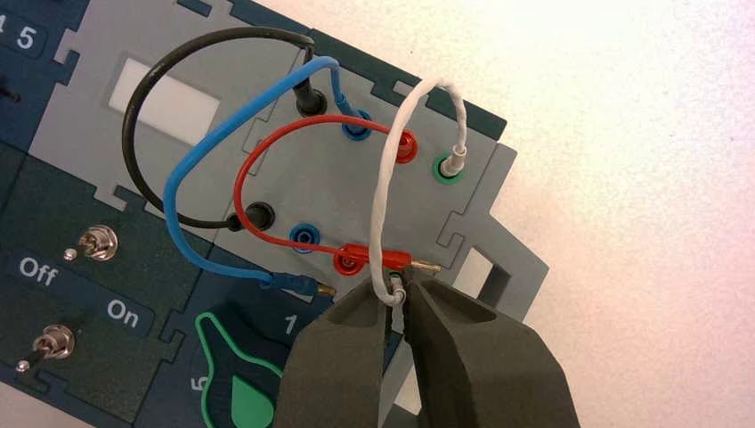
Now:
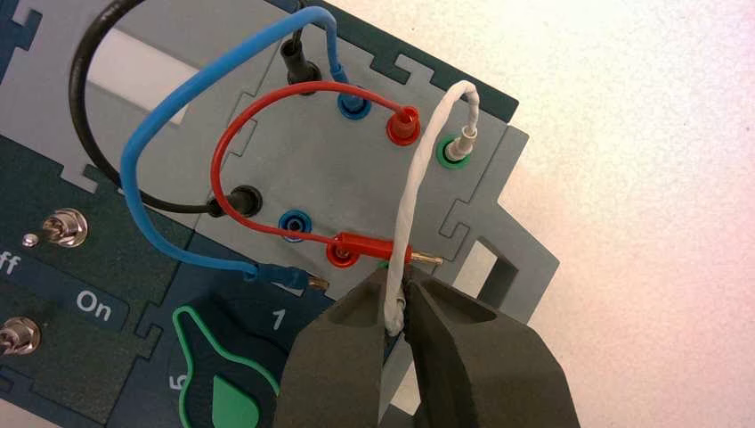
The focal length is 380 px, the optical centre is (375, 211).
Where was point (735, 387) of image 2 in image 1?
[731, 388]
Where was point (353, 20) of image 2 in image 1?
[355, 52]
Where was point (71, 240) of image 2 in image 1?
[103, 254]
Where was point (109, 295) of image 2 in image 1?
[137, 304]
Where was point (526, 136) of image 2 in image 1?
[514, 152]
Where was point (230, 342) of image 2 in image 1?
[247, 346]
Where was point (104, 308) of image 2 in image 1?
[132, 316]
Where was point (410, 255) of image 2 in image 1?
[410, 262]
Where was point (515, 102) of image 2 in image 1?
[504, 121]
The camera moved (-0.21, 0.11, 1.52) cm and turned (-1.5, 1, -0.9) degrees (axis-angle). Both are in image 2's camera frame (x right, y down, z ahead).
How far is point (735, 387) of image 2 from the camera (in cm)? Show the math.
In image 1: (731, 388)
Lens distortion: small
With the camera's turn undone = (731, 388) rotated by (1.5, -1, 0.9) degrees = (712, 379)
Disparity in x = 712 − 735 = -23 px
Pixels from centre = 712 − 375 = 337 px
Depth = (focal length × move right − pixels from centre × move ahead) / disparity = (380 × (-0.21) − 337 × 1.52) / (-23) = (-79.8 − 512.24) / (-23) = -592.04 / (-23) = 25.7 cm
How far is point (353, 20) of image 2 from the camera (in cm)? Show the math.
In image 1: (355, 52)
Lens distortion: small
With the camera's turn undone = (355, 52) rotated by (1.5, -1, 0.9) degrees = (351, 40)
Disparity in y = 40 − 20 = 20 px
Pixels from centre = 40 − 211 = -171 px
Depth = (focal length × move down − pixels from centre × move ahead) / disparity = (380 × 0.11 − (-171) × 1.52) / 20 = (41.8 − (-259.92)) / 20 = 301.72 / 20 = 15.1 cm
